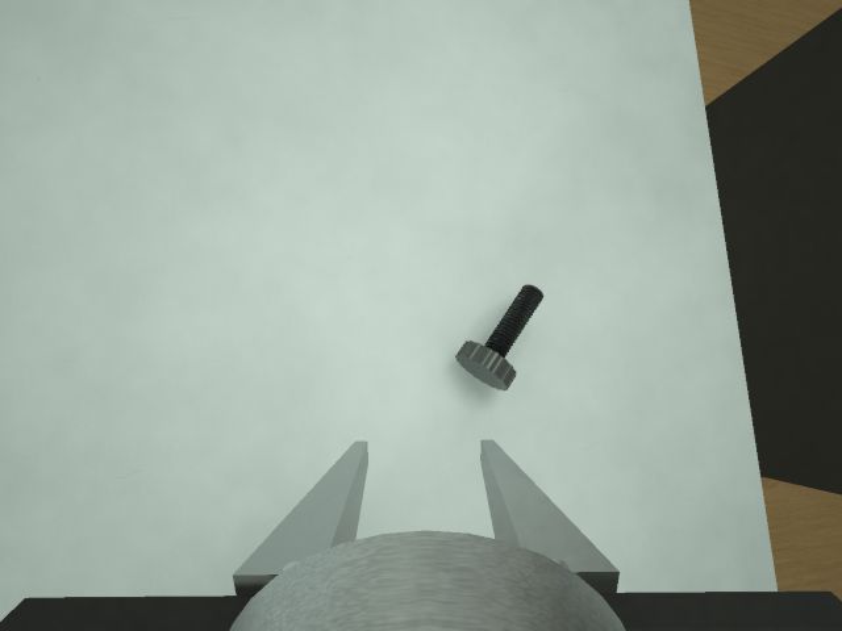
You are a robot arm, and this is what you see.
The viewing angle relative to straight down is 16 degrees.
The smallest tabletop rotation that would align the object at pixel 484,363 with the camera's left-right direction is 54 degrees.
